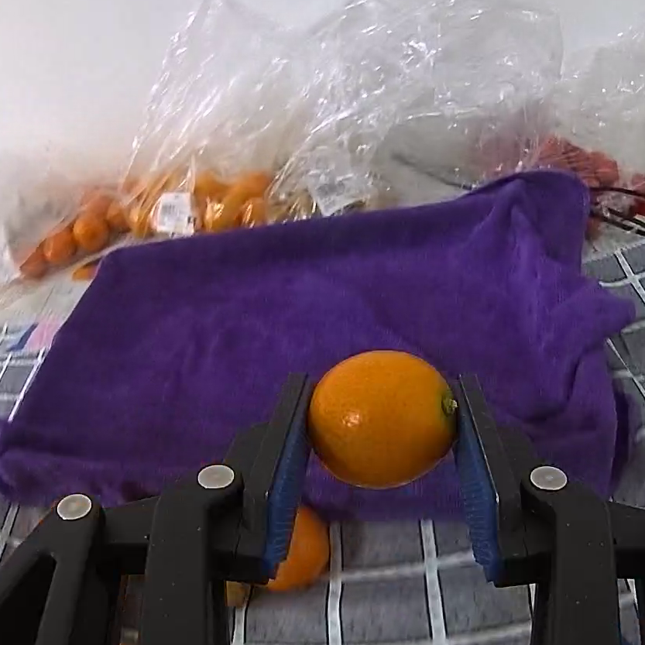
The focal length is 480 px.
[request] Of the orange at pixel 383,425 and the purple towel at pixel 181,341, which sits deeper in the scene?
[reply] The purple towel.
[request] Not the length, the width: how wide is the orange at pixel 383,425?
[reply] ~3.3 cm.
